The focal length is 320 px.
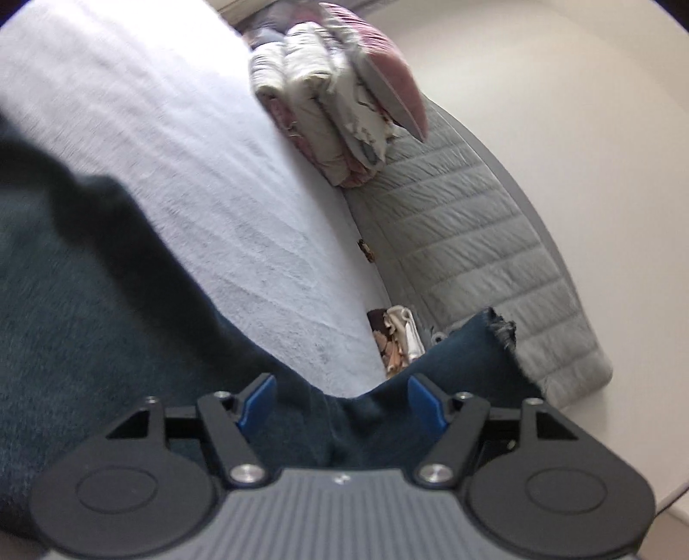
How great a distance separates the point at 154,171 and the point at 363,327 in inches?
19.22

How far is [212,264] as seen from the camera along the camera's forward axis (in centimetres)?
28.6

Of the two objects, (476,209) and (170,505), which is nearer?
(170,505)

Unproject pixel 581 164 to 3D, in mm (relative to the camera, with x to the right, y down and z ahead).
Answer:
(1058, -615, 1028)

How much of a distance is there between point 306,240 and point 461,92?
144.2 centimetres

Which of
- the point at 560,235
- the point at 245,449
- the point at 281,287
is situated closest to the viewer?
the point at 245,449

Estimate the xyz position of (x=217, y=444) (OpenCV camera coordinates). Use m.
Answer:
(-0.031, 0.035, 0.070)

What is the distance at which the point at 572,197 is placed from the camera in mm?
1015

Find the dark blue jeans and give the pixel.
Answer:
[99, 310]

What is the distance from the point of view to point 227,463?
6.3 centimetres

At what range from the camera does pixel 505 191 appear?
1086 mm

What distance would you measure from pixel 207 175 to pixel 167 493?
375 mm

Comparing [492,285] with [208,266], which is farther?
[492,285]

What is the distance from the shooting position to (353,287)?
2.376 ft

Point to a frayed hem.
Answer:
(502, 330)

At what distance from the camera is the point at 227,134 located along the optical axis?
0.458 metres

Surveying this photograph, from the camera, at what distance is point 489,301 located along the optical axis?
3.139 ft

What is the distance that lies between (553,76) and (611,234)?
3.415 ft

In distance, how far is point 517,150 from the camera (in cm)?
115.1

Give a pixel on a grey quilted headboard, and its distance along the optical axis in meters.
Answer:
[470,241], 1.043 meters
